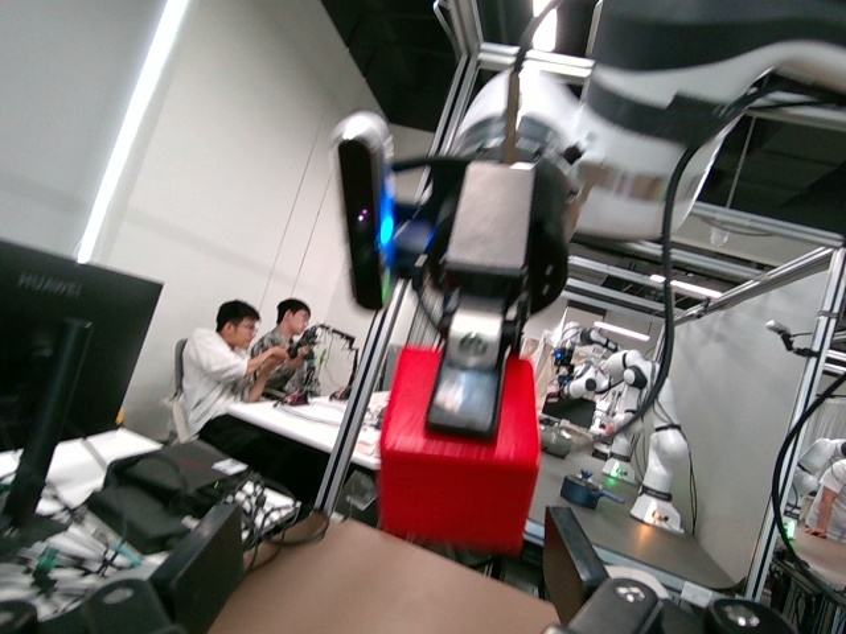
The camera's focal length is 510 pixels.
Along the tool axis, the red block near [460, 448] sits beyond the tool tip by 0.04 m.
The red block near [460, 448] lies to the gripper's right.
